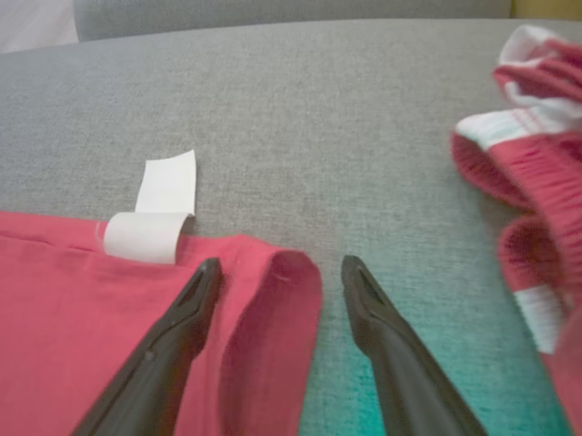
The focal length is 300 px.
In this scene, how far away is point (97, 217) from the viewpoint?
126 millimetres

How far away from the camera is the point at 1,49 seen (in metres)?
0.98

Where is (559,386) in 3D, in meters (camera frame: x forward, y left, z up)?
(0.070, -0.066, -0.041)

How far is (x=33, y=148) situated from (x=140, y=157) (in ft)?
0.22

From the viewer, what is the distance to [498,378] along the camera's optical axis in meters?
0.09

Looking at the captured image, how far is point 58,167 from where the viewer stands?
14.5 cm

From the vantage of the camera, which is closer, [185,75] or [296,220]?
[296,220]

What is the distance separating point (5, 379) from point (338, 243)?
0.419 ft

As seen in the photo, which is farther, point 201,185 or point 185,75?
point 185,75

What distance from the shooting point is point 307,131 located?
0.15 meters

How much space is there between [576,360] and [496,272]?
0.138 feet

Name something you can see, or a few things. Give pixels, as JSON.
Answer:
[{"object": "white tag", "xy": [154, 212]}]

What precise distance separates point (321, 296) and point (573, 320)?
65 millimetres

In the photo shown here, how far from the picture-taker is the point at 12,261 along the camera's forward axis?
0.367 feet

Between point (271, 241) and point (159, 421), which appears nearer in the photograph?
point (159, 421)

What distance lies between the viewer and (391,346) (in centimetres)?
7.0

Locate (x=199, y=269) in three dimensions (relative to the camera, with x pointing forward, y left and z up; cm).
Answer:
(9.7, 3.0, -1.7)

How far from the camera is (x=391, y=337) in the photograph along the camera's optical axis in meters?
0.07
